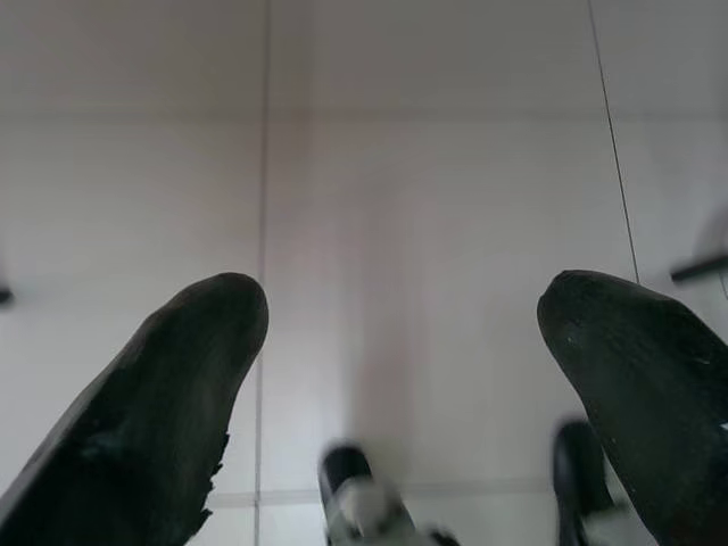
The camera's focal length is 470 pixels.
[INFO] more distant of pixel (217, 321) / pixel (551, 108): Pixel (551, 108)
[INFO] pixel (579, 29) camera depth: 87.9 cm
[INFO] closest to lens, pixel (668, 345) or pixel (495, 31): Pixel (668, 345)
[INFO] Euclidean pixel (551, 108)–pixel (217, 321): 89.8 cm
[INFO] shallower of pixel (597, 416) and pixel (267, 47): Pixel (597, 416)
[INFO] dist pixel (597, 416) to pixel (267, 47): 88.2 cm
[INFO] pixel (579, 29)–pixel (668, 345) distance: 100.6 cm
